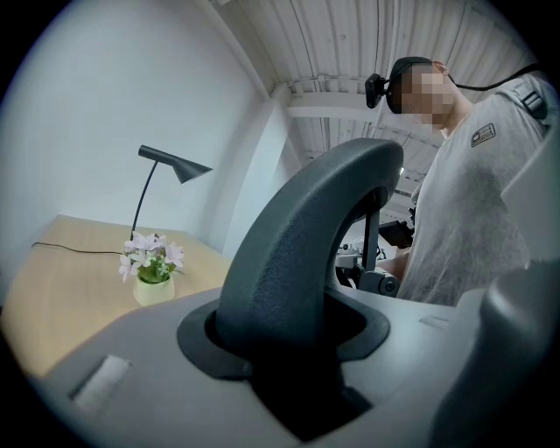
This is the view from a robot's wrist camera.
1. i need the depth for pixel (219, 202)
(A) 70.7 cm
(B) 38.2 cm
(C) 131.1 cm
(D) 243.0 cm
C
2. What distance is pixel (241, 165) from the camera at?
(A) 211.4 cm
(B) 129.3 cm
B
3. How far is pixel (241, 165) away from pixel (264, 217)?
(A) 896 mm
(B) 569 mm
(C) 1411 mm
C
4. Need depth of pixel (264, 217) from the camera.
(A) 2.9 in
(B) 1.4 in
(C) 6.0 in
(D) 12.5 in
A
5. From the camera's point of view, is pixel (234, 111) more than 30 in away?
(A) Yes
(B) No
A
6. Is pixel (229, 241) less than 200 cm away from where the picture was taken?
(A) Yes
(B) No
A
